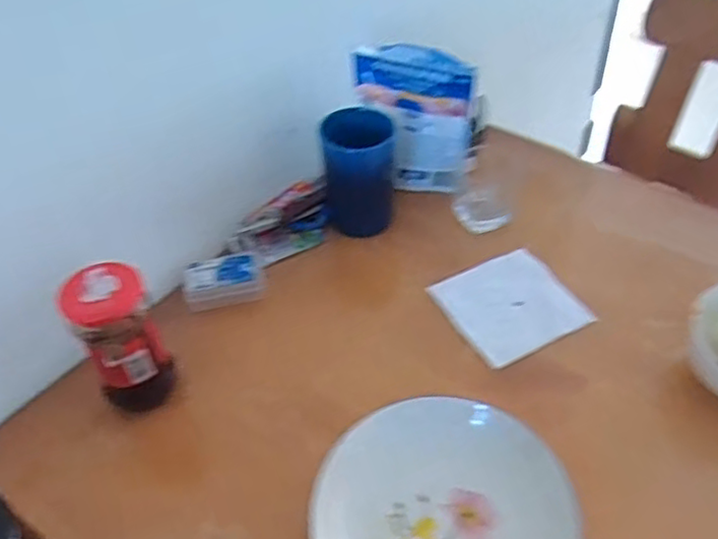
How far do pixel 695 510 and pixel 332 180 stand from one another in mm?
478

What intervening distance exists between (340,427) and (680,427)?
0.306 metres

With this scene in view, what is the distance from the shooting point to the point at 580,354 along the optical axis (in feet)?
2.146

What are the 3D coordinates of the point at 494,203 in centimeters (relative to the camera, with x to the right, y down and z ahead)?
(16.4, -7.9, 79.4)

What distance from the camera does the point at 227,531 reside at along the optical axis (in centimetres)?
54.6

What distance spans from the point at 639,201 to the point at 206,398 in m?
0.604

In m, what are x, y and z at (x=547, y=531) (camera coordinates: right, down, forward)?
(0.145, 0.200, 0.500)

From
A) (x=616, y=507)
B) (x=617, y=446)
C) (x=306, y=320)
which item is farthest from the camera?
(x=306, y=320)

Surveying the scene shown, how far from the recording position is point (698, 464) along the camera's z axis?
54.7 cm

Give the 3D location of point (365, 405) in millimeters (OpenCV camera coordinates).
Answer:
(6, 128, 625)

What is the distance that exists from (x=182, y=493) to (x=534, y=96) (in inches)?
60.83

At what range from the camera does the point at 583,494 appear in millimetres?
532

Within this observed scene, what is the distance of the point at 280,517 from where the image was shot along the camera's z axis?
21.69 inches

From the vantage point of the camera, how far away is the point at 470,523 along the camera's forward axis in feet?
1.708

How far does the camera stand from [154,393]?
2.073 feet

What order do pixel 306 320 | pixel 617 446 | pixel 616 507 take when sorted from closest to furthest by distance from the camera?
pixel 616 507 → pixel 617 446 → pixel 306 320

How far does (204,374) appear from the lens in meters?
0.654

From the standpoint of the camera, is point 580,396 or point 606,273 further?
point 606,273

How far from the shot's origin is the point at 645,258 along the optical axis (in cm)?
74.4

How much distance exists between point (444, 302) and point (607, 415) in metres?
0.198

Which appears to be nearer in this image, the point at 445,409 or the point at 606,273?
the point at 445,409

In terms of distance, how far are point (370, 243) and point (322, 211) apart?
0.239 ft

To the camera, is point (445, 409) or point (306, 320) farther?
point (306, 320)
